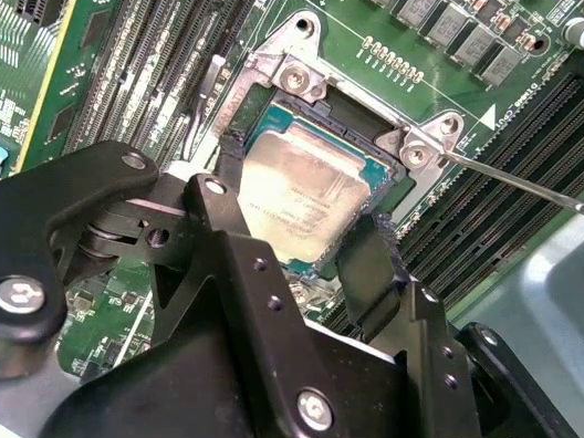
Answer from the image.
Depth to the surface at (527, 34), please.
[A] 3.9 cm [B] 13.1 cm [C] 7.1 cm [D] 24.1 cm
[B]
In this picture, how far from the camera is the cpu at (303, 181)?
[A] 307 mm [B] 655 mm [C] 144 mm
[C]
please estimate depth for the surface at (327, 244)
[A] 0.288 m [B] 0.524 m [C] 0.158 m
[C]
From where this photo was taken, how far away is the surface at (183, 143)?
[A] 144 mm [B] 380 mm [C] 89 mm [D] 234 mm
[A]
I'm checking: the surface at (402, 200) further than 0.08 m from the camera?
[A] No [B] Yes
[B]
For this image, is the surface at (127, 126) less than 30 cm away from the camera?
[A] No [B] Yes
[B]
